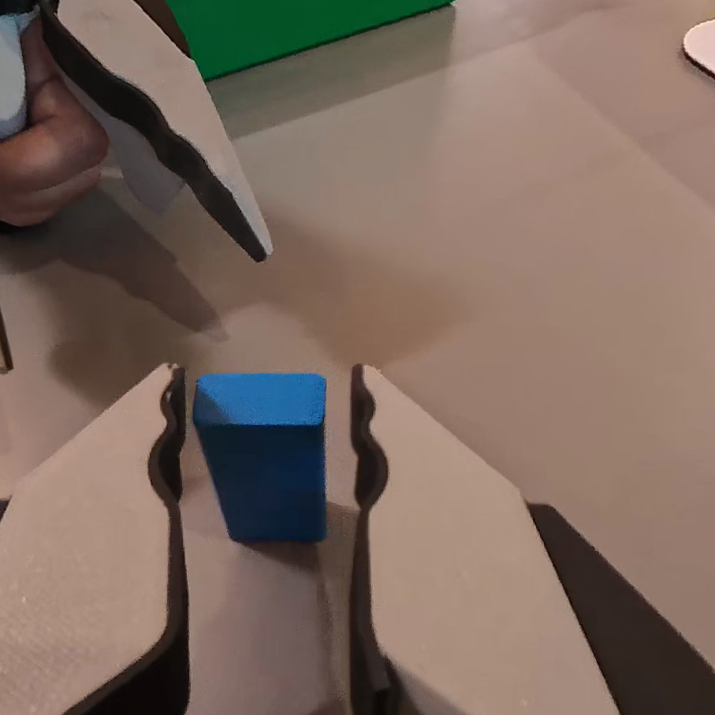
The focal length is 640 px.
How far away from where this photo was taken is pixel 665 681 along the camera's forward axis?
70 mm

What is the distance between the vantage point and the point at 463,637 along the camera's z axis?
72mm

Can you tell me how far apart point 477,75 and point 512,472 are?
0.240m

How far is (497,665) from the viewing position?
6.9cm

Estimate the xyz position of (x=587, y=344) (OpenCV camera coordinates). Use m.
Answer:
(0.078, -0.001, 0.238)

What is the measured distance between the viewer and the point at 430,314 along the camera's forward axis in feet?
0.806

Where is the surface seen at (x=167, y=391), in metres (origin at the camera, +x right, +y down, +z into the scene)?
(-0.037, 0.007, 0.117)

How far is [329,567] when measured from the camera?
6.95 inches

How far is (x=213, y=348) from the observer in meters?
0.232

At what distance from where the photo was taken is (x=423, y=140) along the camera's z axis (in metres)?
0.322

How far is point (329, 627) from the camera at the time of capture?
0.165 meters

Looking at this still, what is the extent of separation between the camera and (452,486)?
98mm

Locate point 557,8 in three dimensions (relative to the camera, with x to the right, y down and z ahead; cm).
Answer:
(10.9, -19.3, 41.1)
